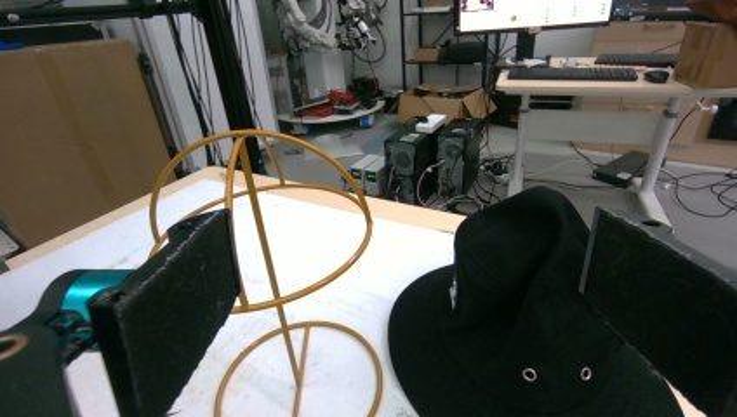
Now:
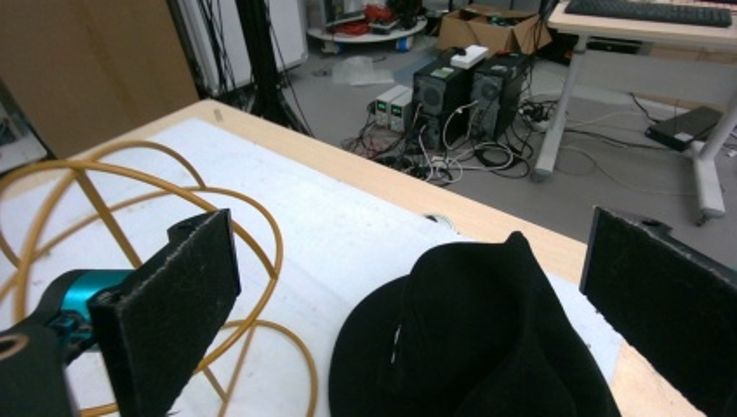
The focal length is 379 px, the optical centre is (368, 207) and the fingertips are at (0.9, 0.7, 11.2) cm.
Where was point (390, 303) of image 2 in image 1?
[436, 278]
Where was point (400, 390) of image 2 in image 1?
[466, 320]
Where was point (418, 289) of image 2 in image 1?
[467, 239]
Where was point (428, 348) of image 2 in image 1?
[489, 271]
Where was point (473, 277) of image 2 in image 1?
[512, 219]
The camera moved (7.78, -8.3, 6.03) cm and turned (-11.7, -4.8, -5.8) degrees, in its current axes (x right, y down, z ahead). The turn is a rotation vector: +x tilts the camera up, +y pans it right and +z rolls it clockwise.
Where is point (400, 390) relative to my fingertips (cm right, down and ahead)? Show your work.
Match in image 1: (466, 320)
Lens distortion: small
Corrected for the turn = (466, 320) rotated by (11.7, 4.8, 5.8) degrees = (488, 252)
Disparity in y = 252 - 390 = -138 px
Pixels from centre = 252 - 207 = 45 px
Depth = (focal length * move down - pixels from centre * move ahead) / disparity = (379 * (-8.3) - 45 * 6.03) / (-138) = (-3145.7 - 271.35) / (-138) = -3417.05 / (-138) = 24.8 cm
Right of the camera = (x - centre x) * depth / focal length = (400 - 368) * 24.8 / 379 = 2.1 cm
Down from the camera = (y - centre y) * depth / focal length = (390 - 207) * 24.8 / 379 = 12.0 cm
From the fingertips = (right, down, depth) - fingertips = (2.1, 12.0, 24.8) - (0.9, 0.7, 11.2) = (1.2, 11.3, 13.6) cm
Between the fingers? no
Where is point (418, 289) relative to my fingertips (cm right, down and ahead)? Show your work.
Match in image 1: (467, 239)
Lens distortion: small
Corrected for the turn = (467, 239) rotated by (11.7, 4.8, 5.8) degrees = (502, 173)
Disparity in y = 173 - 289 = -116 px
Pixels from centre = 173 - 207 = -34 px
Depth = (focal length * move down - pixels from centre * move ahead) / disparity = (379 * (-8.3) - (-34) * 6.03) / (-116) = (-3145.7 - (-205.02)) / (-116) = -2940.68 / (-116) = 25.4 cm
Right of the camera = (x - centre x) * depth / focal length = (418 - 368) * 25.4 / 379 = 3.4 cm
Down from the camera = (y - centre y) * depth / focal length = (289 - 207) * 25.4 / 379 = 5.5 cm
From the fingertips = (right, down, depth) - fingertips = (3.4, 5.5, 25.4) - (0.9, 0.7, 11.2) = (2.5, 4.8, 14.2) cm
Between the fingers? no
